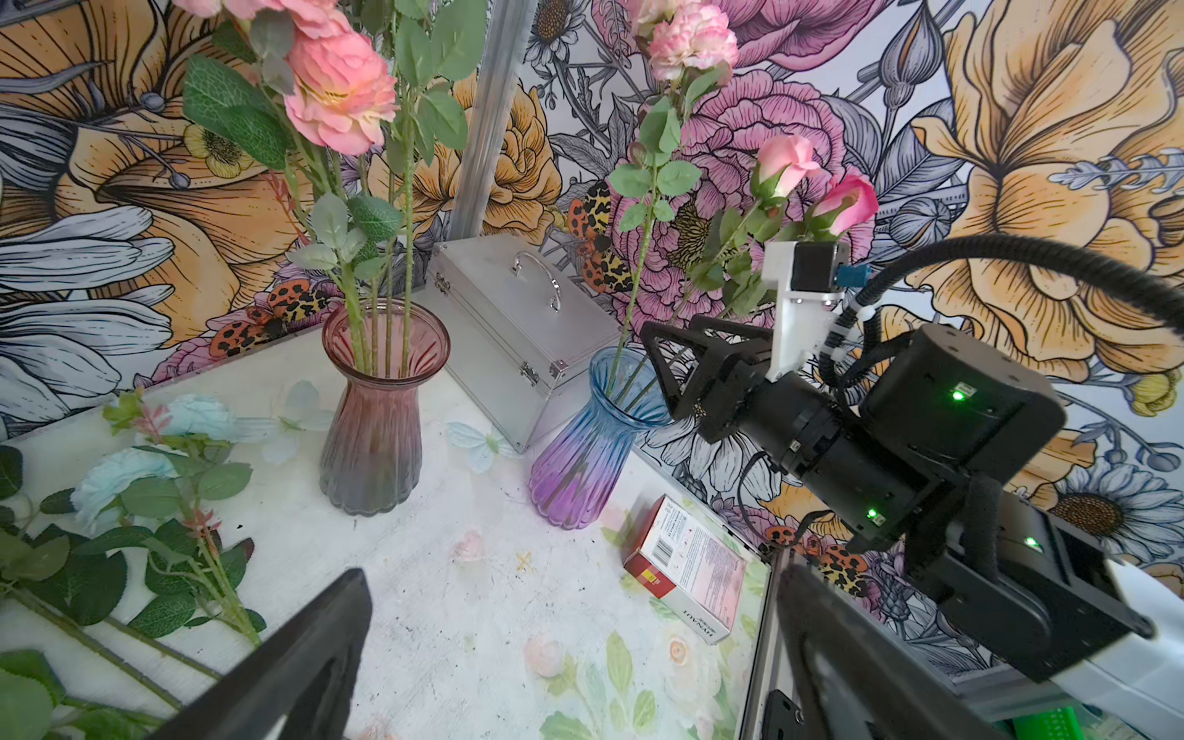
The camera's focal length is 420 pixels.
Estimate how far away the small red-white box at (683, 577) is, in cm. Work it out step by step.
Actual size ≈ 11.2 cm
Endpoints: (662, 602), (719, 538)
Size in pixels = √((719 - 662)² + (602 - 538)²) = 86 px
Depth = focal length × actual size / size in pixels = 420 × 11.2 / 86 = 54.7 cm
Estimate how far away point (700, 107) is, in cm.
51.0
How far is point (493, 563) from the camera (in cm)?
47.8
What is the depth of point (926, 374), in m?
0.225
